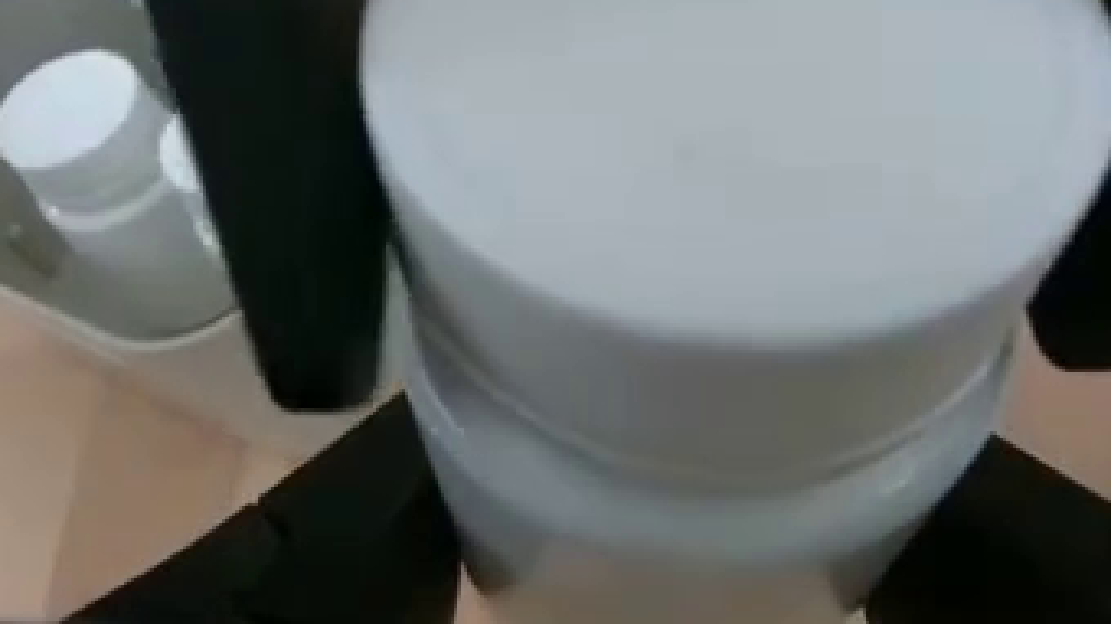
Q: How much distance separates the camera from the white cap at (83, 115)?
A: 240 millimetres.
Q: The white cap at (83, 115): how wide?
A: 34 millimetres.
